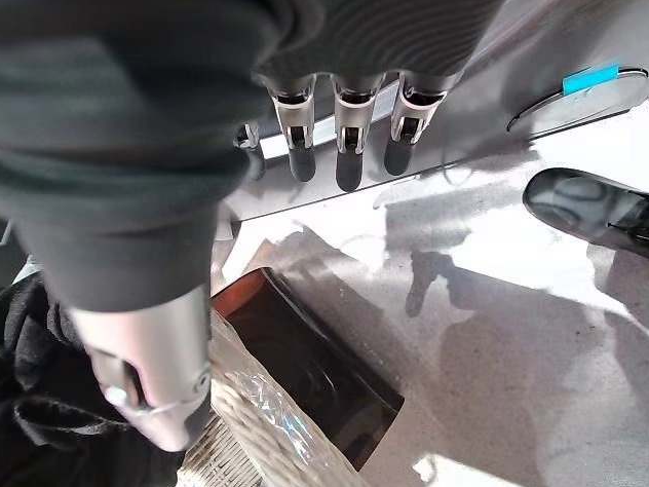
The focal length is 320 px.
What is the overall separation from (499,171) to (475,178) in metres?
0.031

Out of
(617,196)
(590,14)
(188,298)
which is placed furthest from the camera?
(617,196)

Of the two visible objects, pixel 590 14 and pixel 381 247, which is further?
pixel 381 247

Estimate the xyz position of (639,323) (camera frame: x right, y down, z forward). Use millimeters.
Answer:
(372, 95, 396)

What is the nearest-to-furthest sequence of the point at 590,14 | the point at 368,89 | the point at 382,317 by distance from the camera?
the point at 368,89
the point at 590,14
the point at 382,317

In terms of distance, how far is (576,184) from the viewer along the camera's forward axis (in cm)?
41.7

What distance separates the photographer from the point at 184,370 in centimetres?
7.2

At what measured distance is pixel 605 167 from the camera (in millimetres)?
423

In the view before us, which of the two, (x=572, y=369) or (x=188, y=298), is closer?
(x=188, y=298)

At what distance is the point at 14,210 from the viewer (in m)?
0.047

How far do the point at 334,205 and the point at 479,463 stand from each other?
446 millimetres

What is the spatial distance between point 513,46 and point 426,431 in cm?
47.6

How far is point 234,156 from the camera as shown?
62 mm

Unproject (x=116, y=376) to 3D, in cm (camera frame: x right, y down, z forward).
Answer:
(-4.5, 2.9, 6.6)

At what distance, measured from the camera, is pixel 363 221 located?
1.864ft

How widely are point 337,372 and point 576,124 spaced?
454 millimetres

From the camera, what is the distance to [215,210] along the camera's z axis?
0.208 ft

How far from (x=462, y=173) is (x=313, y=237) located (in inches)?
10.46

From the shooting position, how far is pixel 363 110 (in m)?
0.137

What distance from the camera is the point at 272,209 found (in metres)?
0.627

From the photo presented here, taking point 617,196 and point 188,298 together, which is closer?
point 188,298

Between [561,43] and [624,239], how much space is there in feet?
0.916

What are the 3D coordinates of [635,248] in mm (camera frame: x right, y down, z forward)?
(354, 6, 386)
